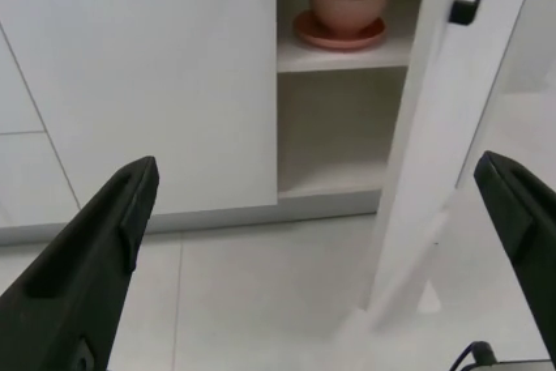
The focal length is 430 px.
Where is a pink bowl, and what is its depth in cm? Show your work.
Position in the image: (349, 1)
Edge pixels: (311, 7), (384, 7)
Apparent span = 384 - 311 = 73 px
Real span ≈ 12.7 cm
Distance = focal length · real span / apparent span = 430 · 12.7 / 73 = 74.8 cm
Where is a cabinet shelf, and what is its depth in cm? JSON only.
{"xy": [323, 60], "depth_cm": 72.0}
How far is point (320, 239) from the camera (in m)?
0.937
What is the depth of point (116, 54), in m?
0.635
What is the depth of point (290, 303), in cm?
82.6
